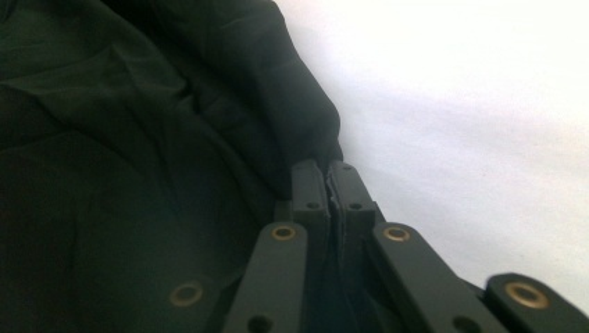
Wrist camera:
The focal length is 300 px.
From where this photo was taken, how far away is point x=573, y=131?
13.2 cm

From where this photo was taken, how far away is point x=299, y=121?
12.6 cm

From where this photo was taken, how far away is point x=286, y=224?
7.5 cm

